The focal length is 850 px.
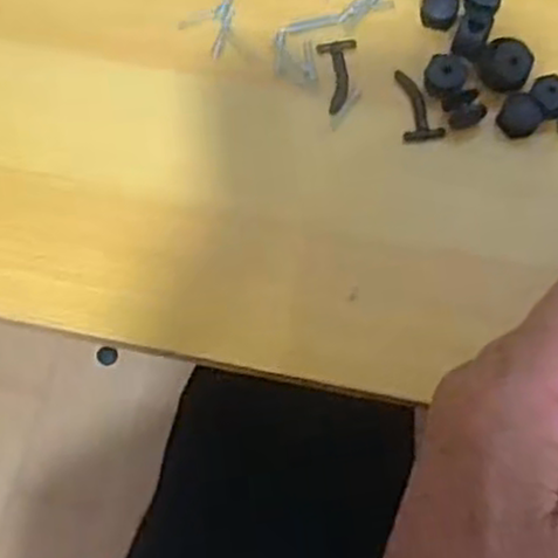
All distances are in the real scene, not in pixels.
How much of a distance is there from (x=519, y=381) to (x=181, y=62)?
0.17 meters

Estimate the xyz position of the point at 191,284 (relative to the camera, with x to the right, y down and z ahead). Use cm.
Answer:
(-2.7, 0.1, 26.9)

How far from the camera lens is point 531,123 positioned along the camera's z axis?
0.27 metres

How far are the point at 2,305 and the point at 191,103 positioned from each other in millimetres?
89

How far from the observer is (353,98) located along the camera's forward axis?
283mm

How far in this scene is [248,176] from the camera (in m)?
0.28

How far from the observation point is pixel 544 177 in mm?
271

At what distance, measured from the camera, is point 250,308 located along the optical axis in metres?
0.27

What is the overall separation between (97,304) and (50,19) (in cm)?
10.9

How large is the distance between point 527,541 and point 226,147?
0.535 feet

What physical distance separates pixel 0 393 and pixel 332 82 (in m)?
0.57

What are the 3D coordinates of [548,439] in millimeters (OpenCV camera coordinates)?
(54, 32, 171)

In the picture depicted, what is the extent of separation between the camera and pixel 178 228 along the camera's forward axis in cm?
27.6

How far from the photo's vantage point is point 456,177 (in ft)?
0.90

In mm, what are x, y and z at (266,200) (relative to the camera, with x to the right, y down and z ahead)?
(-4, -26, 275)

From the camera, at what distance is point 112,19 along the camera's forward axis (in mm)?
298

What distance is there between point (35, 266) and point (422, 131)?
13.3 cm

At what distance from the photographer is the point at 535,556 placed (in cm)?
16.3
